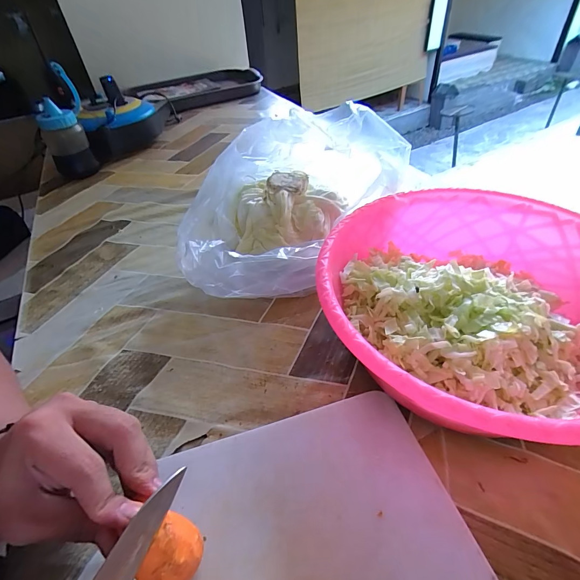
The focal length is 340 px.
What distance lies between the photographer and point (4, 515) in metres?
0.17

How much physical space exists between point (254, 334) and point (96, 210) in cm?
37.8

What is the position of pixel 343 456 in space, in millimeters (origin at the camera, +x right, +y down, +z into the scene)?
(38, 118, 237)

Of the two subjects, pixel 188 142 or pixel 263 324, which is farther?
pixel 188 142

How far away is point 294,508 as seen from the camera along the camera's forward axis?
0.22 m

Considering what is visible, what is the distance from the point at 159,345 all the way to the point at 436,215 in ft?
1.00

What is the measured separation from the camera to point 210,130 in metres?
0.76

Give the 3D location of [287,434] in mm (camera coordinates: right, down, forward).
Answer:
(-2, 108, 251)

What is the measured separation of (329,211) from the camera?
373mm

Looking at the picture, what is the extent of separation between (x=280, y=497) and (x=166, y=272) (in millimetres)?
278

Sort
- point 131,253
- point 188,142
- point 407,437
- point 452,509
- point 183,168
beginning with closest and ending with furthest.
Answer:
point 452,509 → point 407,437 → point 131,253 → point 183,168 → point 188,142

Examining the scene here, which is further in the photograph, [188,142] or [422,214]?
[188,142]

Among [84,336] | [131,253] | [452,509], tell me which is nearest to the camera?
[452,509]

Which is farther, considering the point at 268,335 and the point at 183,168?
the point at 183,168

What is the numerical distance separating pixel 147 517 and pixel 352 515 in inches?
4.82

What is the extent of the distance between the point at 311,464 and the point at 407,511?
6.5cm

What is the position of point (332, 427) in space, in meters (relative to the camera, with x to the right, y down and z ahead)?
(0.032, 0.103, 0.253)

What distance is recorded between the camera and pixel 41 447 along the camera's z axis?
171 millimetres

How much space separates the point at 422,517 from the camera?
0.21 m

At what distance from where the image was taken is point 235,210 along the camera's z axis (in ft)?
1.35

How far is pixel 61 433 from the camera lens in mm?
179

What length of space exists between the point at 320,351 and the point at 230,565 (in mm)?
168

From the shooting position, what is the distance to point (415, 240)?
35.0 centimetres
